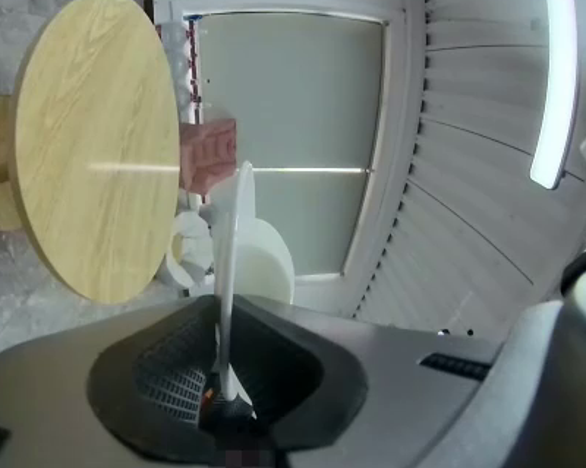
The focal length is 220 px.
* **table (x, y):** (95, 144)
